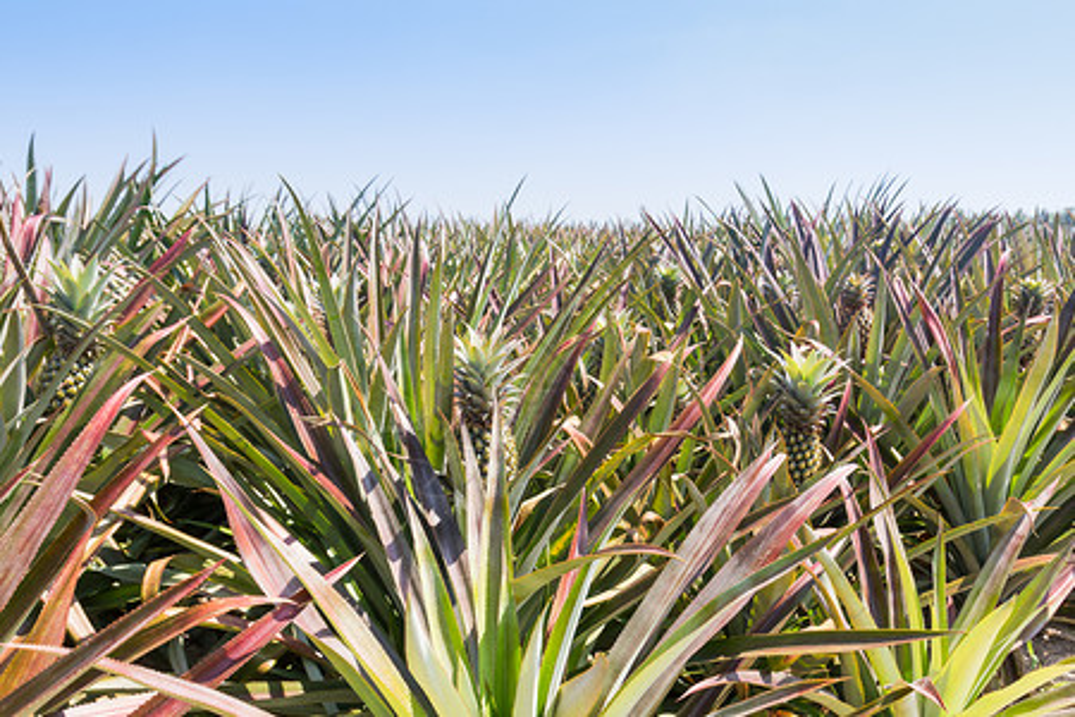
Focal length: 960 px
[INFO] the pineapple crown at x=486, y=369 range from camera: 5 ft.
[INFO] the unripe green pineapple at x=72, y=321 to pixel x=424, y=376 straight line: 2 ft.
[INFO] which nearer the unripe green pineapple at x=72, y=321 vs pixel x=493, y=581: Pixel x=493, y=581.
[INFO] pixel x=424, y=376 range from camera: 5 ft.
[INFO] measured depth of pixel x=639, y=522: 5 ft.
[INFO] depth reading for pixel x=428, y=347: 5 ft.
[INFO] range the pineapple crown at x=486, y=369 to pixel x=639, y=522: 1 ft.
